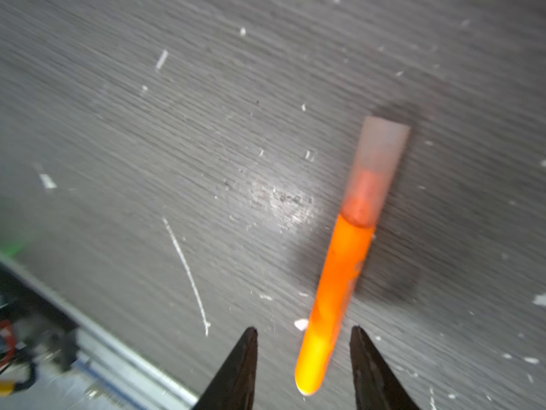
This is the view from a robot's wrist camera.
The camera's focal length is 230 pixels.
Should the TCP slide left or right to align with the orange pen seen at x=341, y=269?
Right.
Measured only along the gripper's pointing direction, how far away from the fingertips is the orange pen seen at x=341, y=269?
About 0.9 centimeters.
